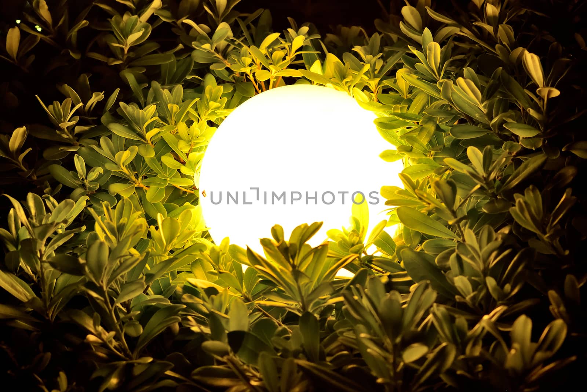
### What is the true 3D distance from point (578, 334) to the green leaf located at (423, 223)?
Straight line: 23.9 centimeters.

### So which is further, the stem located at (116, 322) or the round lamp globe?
That would be the round lamp globe.

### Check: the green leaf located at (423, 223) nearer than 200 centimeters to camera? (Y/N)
Y.

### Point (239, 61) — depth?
It's 122.0 centimeters away.

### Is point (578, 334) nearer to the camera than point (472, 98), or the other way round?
The nearer one is point (578, 334).

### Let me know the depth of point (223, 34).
Its depth is about 118.3 centimeters.

